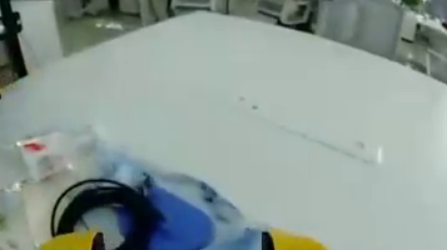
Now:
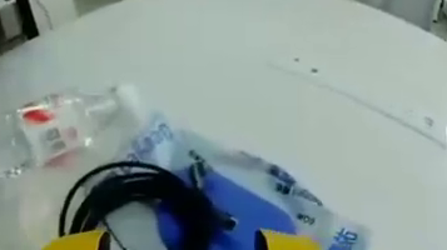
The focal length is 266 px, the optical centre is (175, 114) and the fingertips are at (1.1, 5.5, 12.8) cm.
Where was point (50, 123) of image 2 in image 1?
[43, 151]
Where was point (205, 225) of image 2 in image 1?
[149, 220]
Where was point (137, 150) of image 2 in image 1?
[105, 171]
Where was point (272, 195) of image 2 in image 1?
[200, 203]
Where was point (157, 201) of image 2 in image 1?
[118, 205]
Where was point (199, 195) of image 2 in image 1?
[145, 200]
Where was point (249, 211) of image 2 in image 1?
[181, 213]
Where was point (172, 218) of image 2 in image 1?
[127, 216]
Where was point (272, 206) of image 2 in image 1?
[198, 210]
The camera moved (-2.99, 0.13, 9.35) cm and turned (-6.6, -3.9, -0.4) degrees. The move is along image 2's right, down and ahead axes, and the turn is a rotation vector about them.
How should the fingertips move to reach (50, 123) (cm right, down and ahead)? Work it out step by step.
Match in image 1: (43, 151)
Lens distortion: too large to triangulate
Estimated depth ≈ 21.7 cm
Right of the camera ≈ -11.1 cm
Down from the camera ≈ 0.7 cm
From the fingertips = (right, down, depth) − fingertips = (-11.1, 0.7, 21.7) − (1.1, 5.5, 12.8) = (-12.2, -4.8, 8.9) cm
Would closing now pinch that exact spot? no
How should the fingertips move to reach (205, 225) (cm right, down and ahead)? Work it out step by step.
Match in image 1: (149, 220)
Lens distortion: small
With the camera's turn undone = (149, 220) rotated by (6.6, 3.9, 0.4) degrees = (167, 185)
Disparity in y = 185 − 225 = -40 px
Pixels from centre = 185 − 114 = 71 px
Depth = (focal length × move down − pixels from centre × move ahead) / disparity = (266 × 0.13 − 71 × 9.35) / (-40) = (34.58 − 663.85) / (-40) = -629.27 / (-40) = 15.7 cm
Right of the camera ≈ 1.9 cm
Down from the camera ≈ 7.0 cm
From the fingertips = (right, down, depth) − fingertips = (1.9, 7.0, 15.7) − (1.1, 5.5, 12.8) = (0.8, 1.5, 2.9) cm
Would closing now pinch that exact spot? no
